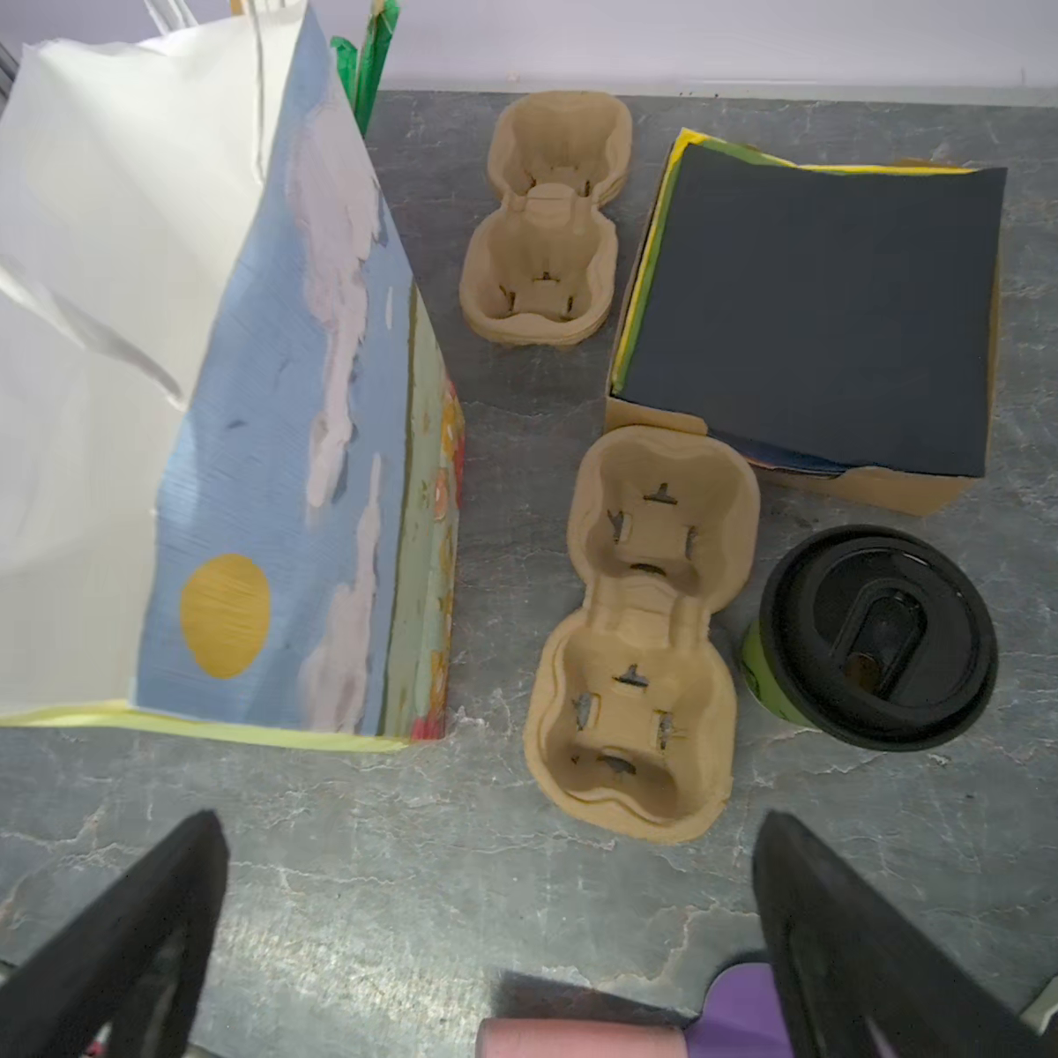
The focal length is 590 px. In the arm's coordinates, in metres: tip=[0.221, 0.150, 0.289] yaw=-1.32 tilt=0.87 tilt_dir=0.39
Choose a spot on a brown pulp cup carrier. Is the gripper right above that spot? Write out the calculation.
Brown pulp cup carrier: pixel (633, 696)
Where the gripper would land: (556, 795)
Error right in the image ≈ 0.047 m
Error up in the image ≈ 0.050 m
Image right, in the arm's axes = (cos(yaw), sin(yaw)) = (cos(-1.32), sin(-1.32)) = (0.248, -0.969)
Image up, in the arm's axes = (-sin(yaw), cos(yaw)) = (0.969, 0.248)
Move = error right * image right + error up * image up = 0.047 * (0.248, -0.969) + 0.050 * (0.969, 0.248) = (0.060, -0.033) m
New position = tip + move = (0.221, 0.150) + (0.060, -0.033) = (0.281, 0.117) m
Length of the move = sqrt(0.060^2 + (-0.033)^2) = 0.068 m
Lined up (within 0.02 m)? 0.068 >= 0.02, so no
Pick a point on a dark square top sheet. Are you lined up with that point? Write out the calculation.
Dark square top sheet: pixel (815, 314)
Where the gripper would land: (556, 795)
Error right in the image ≈ 0.175 m
Error up in the image ≈ 0.257 m
Image right, in the arm's axes = (cos(yaw), sin(yaw)) = (cos(-1.32), sin(-1.32)) = (0.248, -0.969)
Image up, in the arm's axes = (-sin(yaw), cos(yaw)) = (0.969, 0.248)
Move = error right * image right + error up * image up = 0.175 * (0.248, -0.969) + 0.257 * (0.969, 0.248) = (0.292, -0.106) m
New position = tip + move = (0.221, 0.150) + (0.292, -0.106) = (0.513, 0.044) m
Length of the move = sqrt(0.292^2 + (-0.106)^2) = 0.311 m
Lined up (within 0.02 m)? 0.311 >= 0.02, so no
